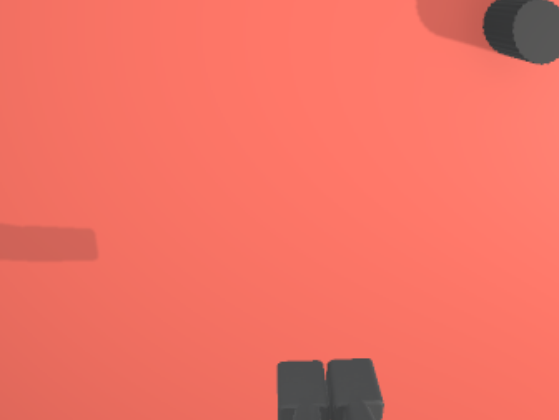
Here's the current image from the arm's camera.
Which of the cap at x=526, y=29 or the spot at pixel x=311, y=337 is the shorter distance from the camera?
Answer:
cap at x=526, y=29
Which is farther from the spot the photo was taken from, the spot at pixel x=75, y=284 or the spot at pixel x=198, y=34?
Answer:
spot at pixel x=75, y=284
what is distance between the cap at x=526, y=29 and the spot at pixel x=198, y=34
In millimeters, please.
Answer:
87
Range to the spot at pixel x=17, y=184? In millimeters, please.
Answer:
145
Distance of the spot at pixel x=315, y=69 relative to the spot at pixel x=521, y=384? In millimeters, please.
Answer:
154
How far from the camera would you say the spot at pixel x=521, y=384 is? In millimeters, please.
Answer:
187
